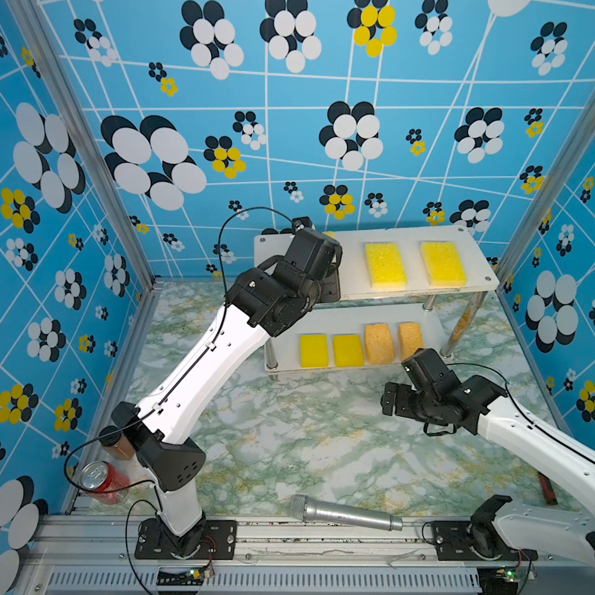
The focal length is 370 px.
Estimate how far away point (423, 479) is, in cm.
83.2
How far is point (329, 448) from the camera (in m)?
0.880
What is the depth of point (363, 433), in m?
0.901
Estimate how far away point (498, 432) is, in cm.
52.7
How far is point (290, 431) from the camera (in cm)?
90.7
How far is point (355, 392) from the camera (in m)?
0.972
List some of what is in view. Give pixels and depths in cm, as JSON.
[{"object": "yellow sponge", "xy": [313, 348], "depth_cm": 97.2}]
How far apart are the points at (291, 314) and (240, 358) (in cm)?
8.9
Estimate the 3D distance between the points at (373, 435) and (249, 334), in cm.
57.8
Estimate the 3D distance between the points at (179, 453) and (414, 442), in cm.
62.7
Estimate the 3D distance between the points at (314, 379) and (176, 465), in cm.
57.5
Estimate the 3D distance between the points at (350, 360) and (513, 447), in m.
0.472
